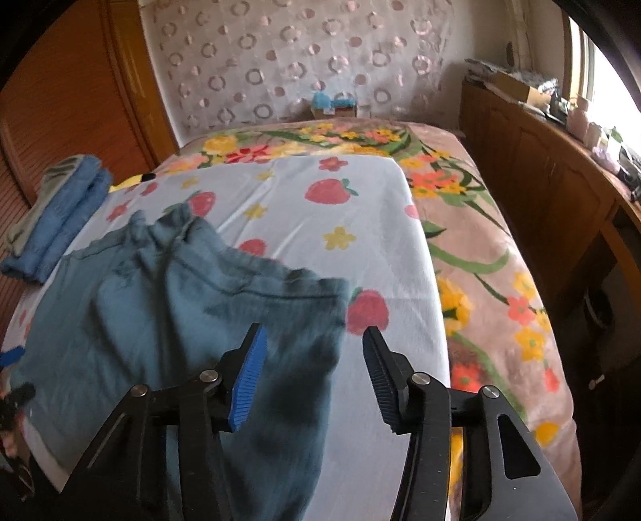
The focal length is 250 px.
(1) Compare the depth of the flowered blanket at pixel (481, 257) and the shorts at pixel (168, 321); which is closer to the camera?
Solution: The shorts
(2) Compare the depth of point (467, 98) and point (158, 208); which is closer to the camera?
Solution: Point (158, 208)
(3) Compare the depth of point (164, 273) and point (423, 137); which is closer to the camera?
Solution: Point (164, 273)
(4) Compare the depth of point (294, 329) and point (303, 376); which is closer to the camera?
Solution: Point (303, 376)
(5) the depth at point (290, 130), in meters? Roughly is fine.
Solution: 1.11 m
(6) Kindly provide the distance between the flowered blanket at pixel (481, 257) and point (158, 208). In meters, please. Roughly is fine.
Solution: 0.64 m
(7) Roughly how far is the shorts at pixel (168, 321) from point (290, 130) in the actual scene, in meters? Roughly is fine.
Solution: 1.20 m
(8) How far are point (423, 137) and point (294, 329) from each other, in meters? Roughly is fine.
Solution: 1.13 m
